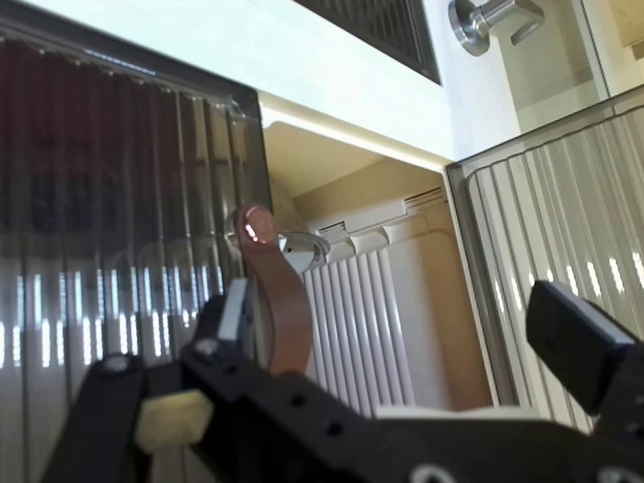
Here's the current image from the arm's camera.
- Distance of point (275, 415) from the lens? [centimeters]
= 8.7
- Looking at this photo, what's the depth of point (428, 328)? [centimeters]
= 40.6
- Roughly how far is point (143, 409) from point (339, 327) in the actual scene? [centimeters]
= 38.1
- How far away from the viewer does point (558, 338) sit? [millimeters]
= 147
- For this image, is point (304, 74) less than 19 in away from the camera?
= Yep
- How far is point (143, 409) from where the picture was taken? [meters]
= 0.095
